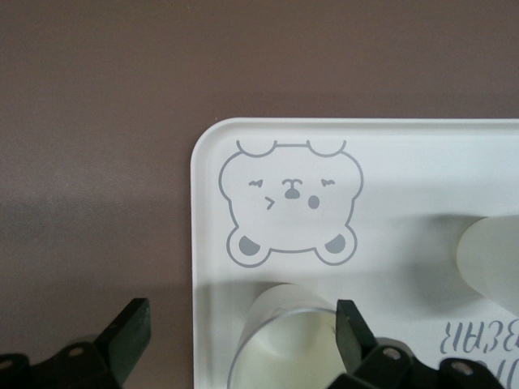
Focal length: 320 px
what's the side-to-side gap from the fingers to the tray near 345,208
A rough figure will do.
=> Right 7 centimeters
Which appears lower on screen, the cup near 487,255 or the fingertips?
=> The fingertips
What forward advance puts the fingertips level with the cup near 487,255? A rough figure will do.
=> Roughly 4 centimeters
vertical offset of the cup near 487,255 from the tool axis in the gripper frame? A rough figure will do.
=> Up 2 centimeters
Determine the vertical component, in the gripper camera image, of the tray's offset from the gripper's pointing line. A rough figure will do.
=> Up 5 centimeters
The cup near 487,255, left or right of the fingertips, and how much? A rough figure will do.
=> Right 15 centimeters
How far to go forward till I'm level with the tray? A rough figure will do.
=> Roughly 7 centimeters
